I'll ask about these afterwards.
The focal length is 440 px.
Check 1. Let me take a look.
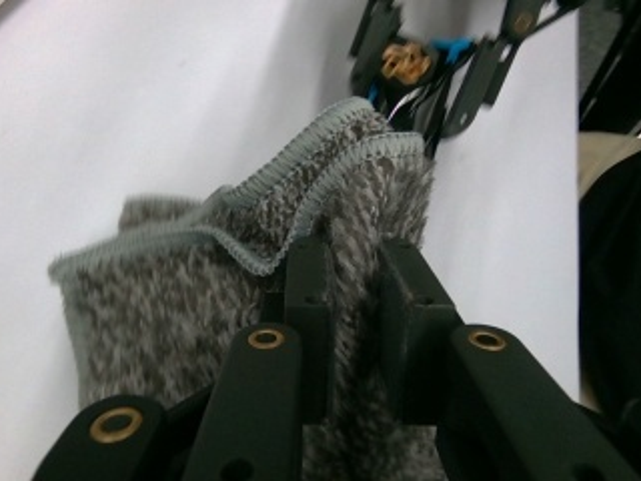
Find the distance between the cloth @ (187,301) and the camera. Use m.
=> 0.146
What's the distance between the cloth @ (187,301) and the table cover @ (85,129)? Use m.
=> 0.119
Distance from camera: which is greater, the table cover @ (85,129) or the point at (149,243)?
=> table cover @ (85,129)
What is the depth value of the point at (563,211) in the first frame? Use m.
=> 0.214
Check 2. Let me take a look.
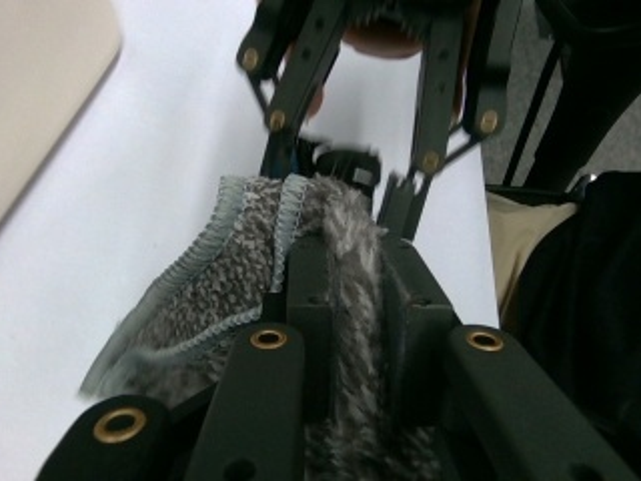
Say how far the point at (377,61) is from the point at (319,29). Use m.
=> 0.199
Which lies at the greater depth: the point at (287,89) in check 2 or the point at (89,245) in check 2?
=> point at (89,245) in check 2
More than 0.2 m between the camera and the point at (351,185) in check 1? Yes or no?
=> no
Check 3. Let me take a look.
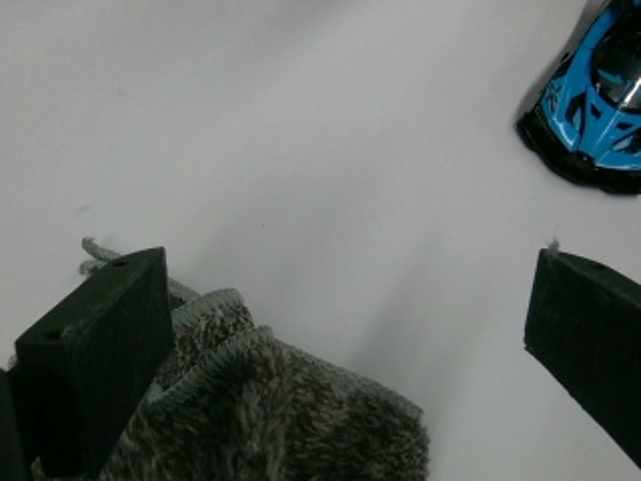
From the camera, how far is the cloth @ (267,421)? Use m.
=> 0.129
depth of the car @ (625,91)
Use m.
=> 0.209
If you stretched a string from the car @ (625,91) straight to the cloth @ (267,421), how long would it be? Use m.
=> 0.220
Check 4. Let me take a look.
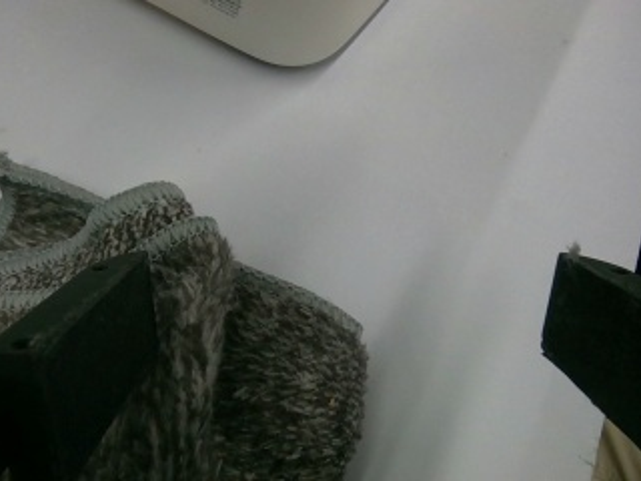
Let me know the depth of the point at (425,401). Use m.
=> 0.150
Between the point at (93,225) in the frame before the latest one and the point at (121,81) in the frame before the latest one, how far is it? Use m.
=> 0.086
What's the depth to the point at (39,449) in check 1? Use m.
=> 0.161
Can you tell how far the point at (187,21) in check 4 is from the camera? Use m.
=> 0.199
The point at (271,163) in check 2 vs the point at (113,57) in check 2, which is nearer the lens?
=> point at (271,163) in check 2
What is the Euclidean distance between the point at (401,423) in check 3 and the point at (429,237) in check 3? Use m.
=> 0.087
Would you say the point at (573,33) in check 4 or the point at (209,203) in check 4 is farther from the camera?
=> point at (573,33) in check 4
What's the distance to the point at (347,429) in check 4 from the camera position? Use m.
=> 0.126
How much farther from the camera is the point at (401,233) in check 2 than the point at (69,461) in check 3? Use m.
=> 0.090
